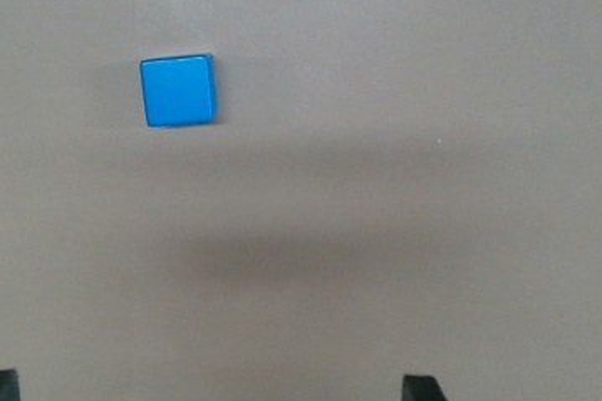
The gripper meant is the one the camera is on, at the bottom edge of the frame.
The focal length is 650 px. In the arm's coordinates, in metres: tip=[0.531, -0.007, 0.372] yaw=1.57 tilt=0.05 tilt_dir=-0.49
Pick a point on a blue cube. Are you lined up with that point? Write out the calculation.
Blue cube: at (178, 83)
Going straight down, the gripper lands at: (252, 151)
Gap right in the image ≈ -0.053 m
Gap up in the image ≈ 0.059 m
Image right, in the arm's axes = (cos(yaw), sin(yaw)) = (cos(1.57), sin(1.57)) = (0.001, 1.000)
Image up, in the arm's axes = (-sin(yaw), cos(yaw)) = (-1.000, 0.001)
Move = gap right · image right + gap up · image up = -0.053 · (0.001, 1.000) + 0.059 · (-1.000, 0.001) = (-0.059, -0.053) m
Goal = tip + move = (0.531, -0.007) + (-0.059, -0.053) = (0.472, -0.060) m
Distance to move = √((-0.059)² + (-0.053)²) = 0.079 m
Lined up (within 0.02 m)? 0.079 ≥ 0.02, so no
